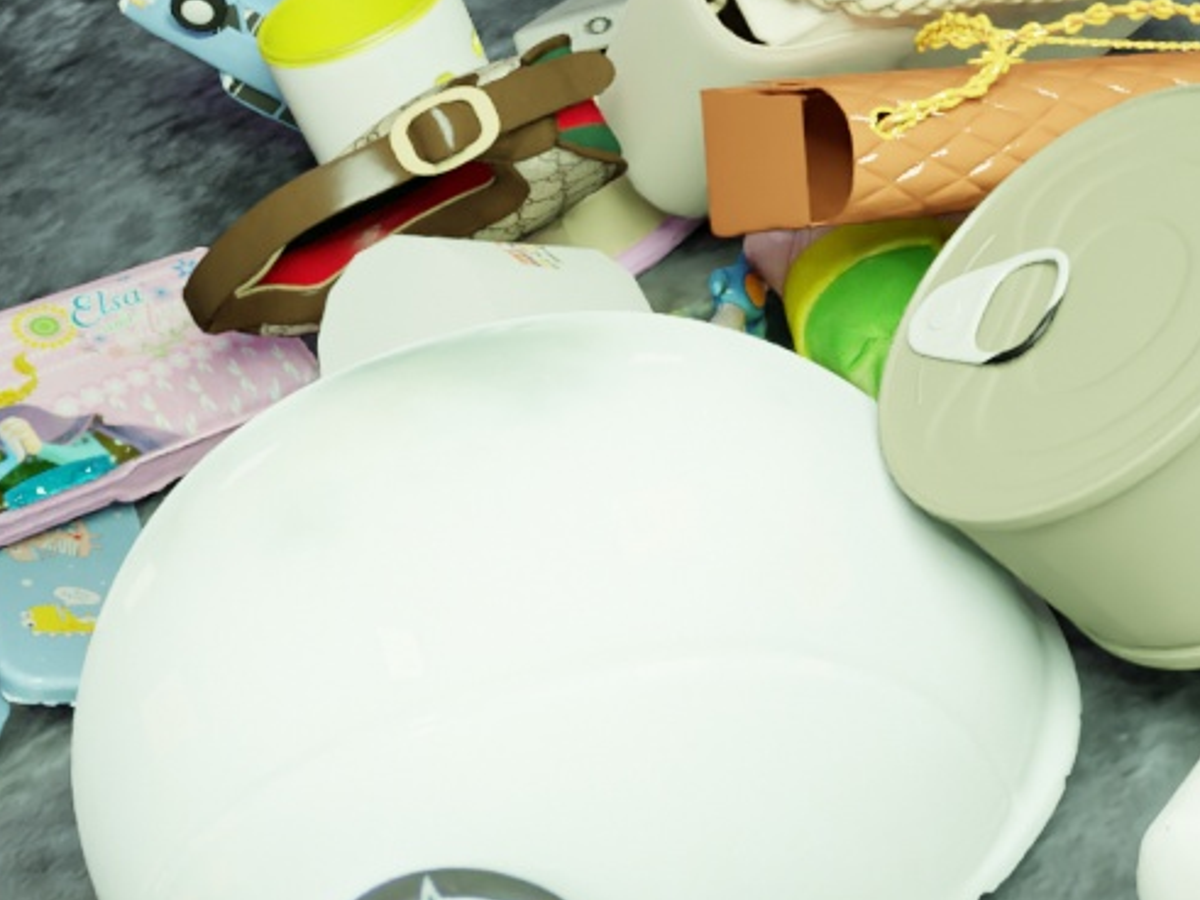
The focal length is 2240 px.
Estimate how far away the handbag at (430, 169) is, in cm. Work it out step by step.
Edge pixels: (183, 298), (602, 113)
Real span ≈ 15.5 cm
Span in pixels = √((602 − 183)² + (298 − 113)²) = 458 px
Distance = focal length × real span / span in pixels = 2240 × 15.5 / 458 = 75.8 cm
